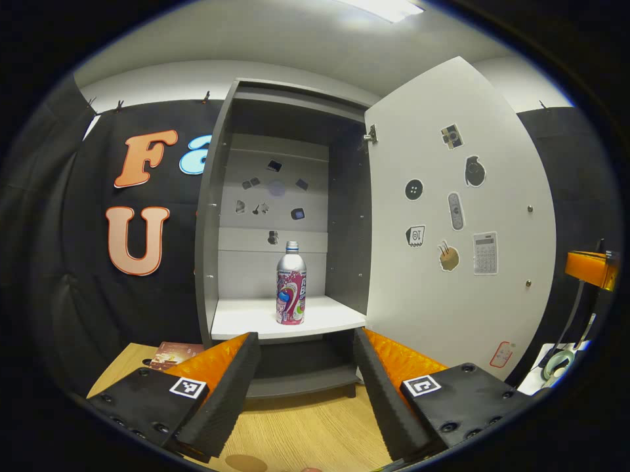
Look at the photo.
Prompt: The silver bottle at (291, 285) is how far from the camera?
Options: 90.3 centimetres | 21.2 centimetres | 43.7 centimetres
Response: 43.7 centimetres

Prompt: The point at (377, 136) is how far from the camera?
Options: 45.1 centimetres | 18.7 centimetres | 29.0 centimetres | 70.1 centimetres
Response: 45.1 centimetres

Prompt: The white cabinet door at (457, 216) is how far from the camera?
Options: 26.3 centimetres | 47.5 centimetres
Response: 26.3 centimetres

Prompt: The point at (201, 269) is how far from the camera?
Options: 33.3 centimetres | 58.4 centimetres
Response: 33.3 centimetres

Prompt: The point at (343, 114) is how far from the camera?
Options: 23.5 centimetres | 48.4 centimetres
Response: 48.4 centimetres

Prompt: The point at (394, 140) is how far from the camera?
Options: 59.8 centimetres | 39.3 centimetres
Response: 39.3 centimetres

